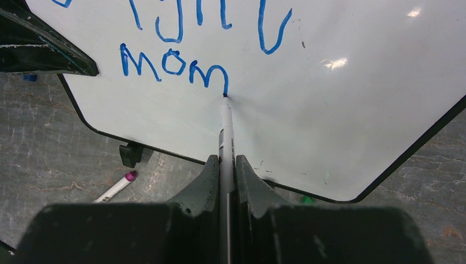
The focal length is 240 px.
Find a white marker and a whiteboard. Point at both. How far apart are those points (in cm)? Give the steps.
White marker: pixel (225, 137), depth ≈ 15.0 cm
Whiteboard: pixel (347, 81), depth ≈ 14.5 cm
Gap across the image ≈ 8.3 cm
Depth gap = 15.0 - 14.5 = 0.5 cm
Straight-line distance = √(gap across the image² + depth gap²) = √(8.3² + 0.5²) = 8.3 cm
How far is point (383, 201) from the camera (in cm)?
25.7
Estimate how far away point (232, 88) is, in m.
0.174
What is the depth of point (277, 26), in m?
0.134
